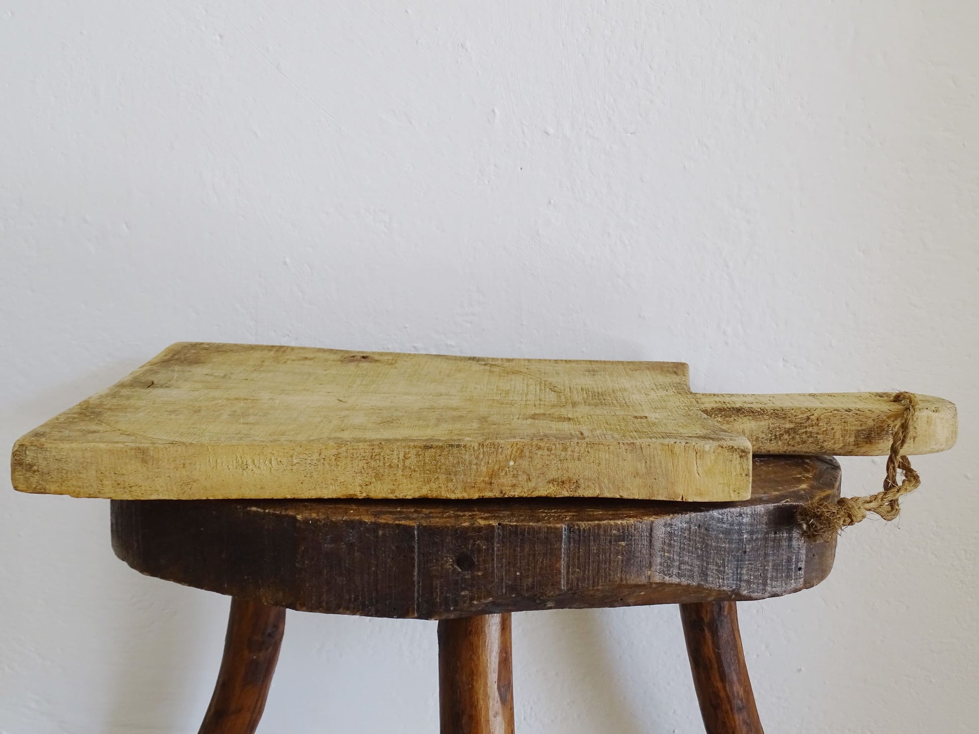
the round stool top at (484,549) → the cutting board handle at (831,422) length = 0.187 meters.
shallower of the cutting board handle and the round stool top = The round stool top.
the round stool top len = 0.287 meters.
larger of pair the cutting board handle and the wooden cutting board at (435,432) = The wooden cutting board.
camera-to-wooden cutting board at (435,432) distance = 0.574 meters.
